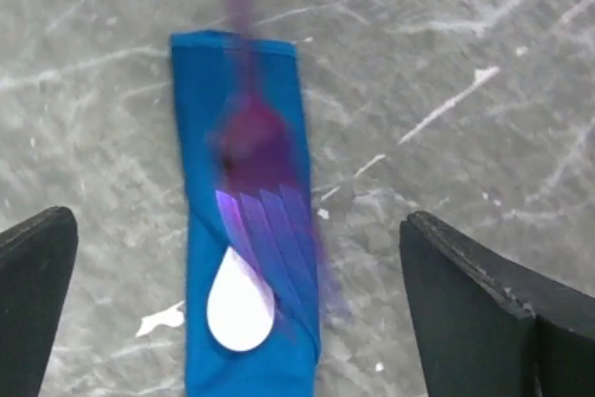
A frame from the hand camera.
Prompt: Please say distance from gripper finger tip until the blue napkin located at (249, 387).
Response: 264mm

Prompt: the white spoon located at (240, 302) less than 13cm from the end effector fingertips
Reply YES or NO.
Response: NO

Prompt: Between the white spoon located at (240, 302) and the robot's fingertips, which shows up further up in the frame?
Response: the robot's fingertips

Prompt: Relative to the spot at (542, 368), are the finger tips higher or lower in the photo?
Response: higher

